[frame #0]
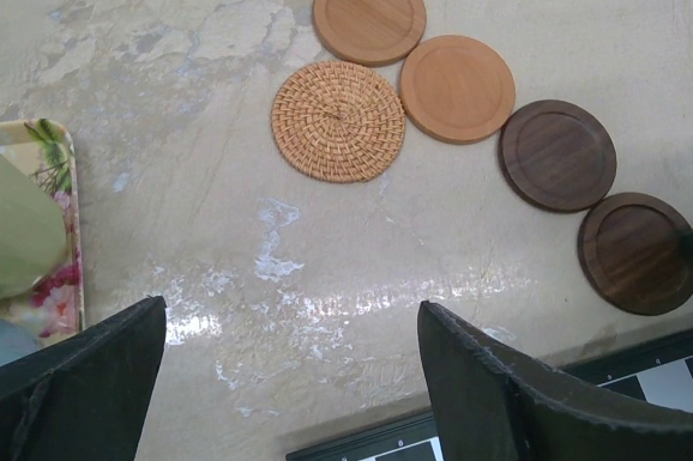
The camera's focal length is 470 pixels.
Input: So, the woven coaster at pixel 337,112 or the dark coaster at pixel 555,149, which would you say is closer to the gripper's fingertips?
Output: The woven coaster
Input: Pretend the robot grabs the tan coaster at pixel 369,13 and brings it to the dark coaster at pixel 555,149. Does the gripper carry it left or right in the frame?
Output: Right
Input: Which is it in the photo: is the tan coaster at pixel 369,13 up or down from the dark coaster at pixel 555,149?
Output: Up
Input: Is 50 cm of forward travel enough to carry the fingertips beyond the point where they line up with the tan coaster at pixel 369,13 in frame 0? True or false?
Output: True
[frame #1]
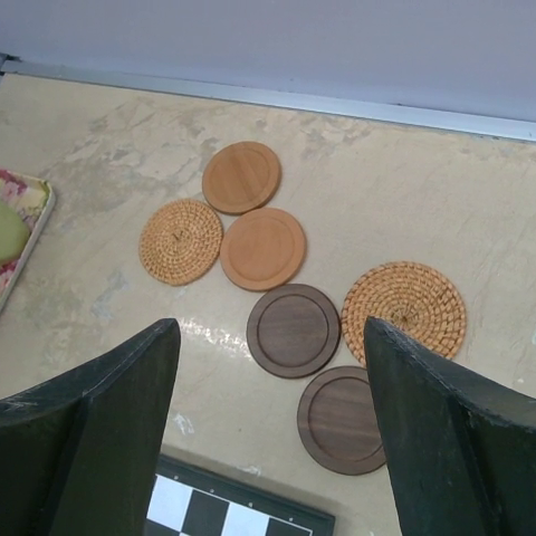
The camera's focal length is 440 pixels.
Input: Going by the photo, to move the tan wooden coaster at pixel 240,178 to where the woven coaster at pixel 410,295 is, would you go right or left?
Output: Right
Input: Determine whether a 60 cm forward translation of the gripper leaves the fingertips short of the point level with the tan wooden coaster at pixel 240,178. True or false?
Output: False
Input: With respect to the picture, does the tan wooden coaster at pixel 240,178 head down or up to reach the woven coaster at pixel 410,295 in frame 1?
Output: Down
